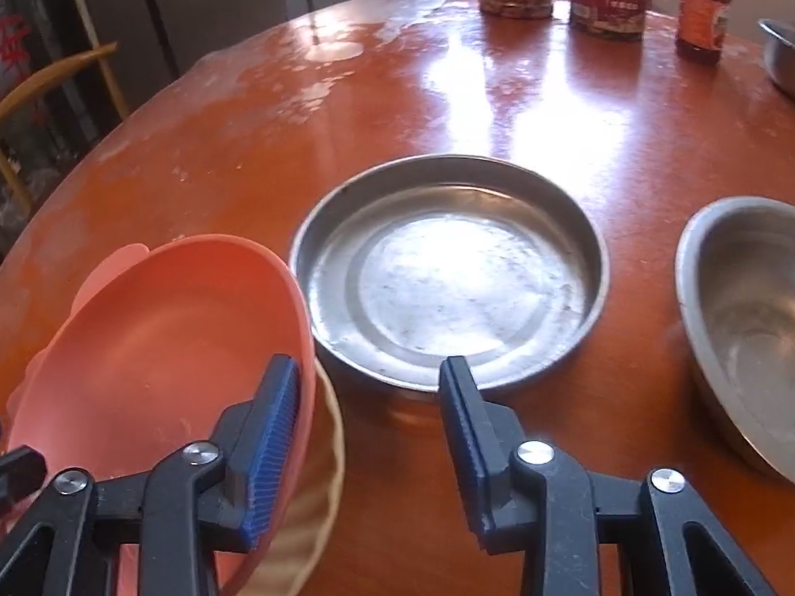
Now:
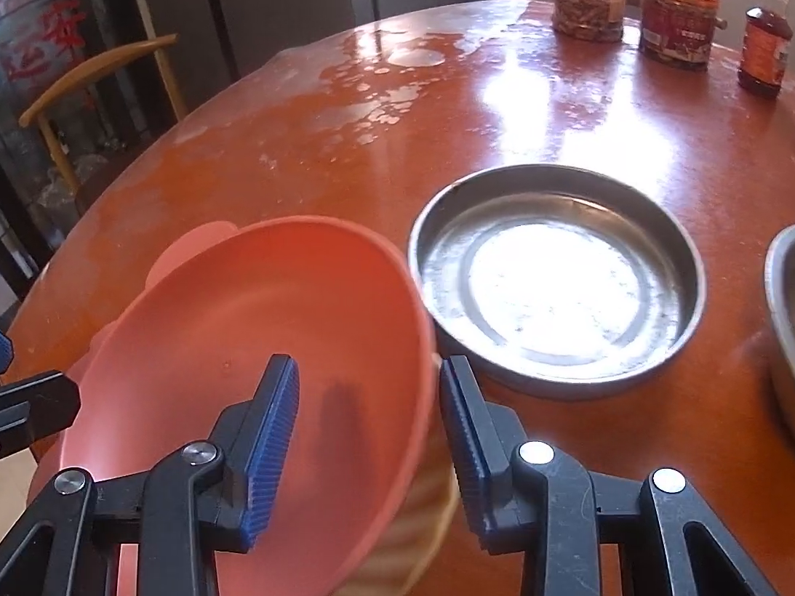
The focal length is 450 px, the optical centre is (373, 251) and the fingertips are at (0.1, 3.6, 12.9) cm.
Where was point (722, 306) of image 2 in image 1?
[639, 292]
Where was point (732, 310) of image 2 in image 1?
[650, 297]
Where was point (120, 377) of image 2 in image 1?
[51, 404]
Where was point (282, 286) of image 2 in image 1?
[191, 304]
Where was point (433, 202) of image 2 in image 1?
[320, 206]
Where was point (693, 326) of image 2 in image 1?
[592, 320]
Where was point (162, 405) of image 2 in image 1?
[90, 429]
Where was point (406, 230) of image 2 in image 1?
[291, 237]
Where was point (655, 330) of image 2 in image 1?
[556, 324]
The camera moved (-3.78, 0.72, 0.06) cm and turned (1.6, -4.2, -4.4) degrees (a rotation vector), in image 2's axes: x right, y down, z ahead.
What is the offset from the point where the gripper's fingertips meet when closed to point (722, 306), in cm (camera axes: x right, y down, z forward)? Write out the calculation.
In image 1: (639, 292)
Lens distortion: too large to triangulate
Estimated depth ≈ 17.3 cm
Right of the camera ≈ 17.4 cm
Down from the camera ≈ 2.7 cm
Offset = (right, down, depth) - fingertips = (17.4, 2.7, 17.3) - (0.1, 3.6, 12.9) = (17.3, -0.9, 4.4) cm
Would closing now pinch that exact spot? no
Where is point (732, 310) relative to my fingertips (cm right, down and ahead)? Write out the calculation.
In image 1: (650, 297)
Lens distortion: too large to triangulate
Estimated depth ≈ 17.0 cm
Right of the camera ≈ 17.9 cm
Down from the camera ≈ 3.0 cm
Offset = (right, down, depth) - fingertips = (17.9, 3.0, 17.0) - (0.1, 3.6, 12.9) = (17.8, -0.6, 4.1) cm
Would closing now pinch that exact spot? no
